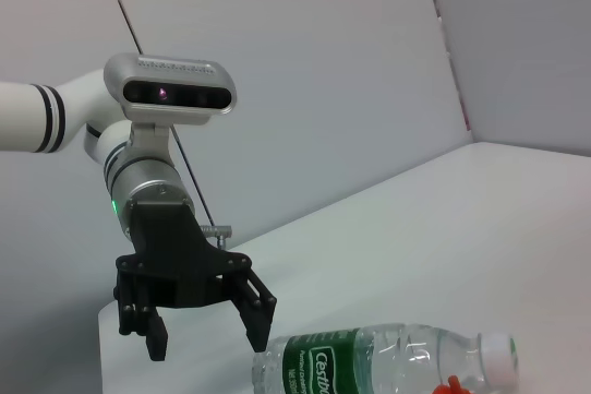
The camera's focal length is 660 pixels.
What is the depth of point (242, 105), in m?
0.877
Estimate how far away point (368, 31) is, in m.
0.887
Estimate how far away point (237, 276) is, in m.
0.473
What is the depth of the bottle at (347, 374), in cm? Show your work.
Actual span ≈ 17.7 cm
Edges: (253, 385), (517, 356)
Span in the image = sqrt((517 - 253)^2 + (385 - 356)^2) = 266 px
Distance from the camera = focal length * actual span / span in the image = 660 * 17.7 / 266 = 43.9 cm
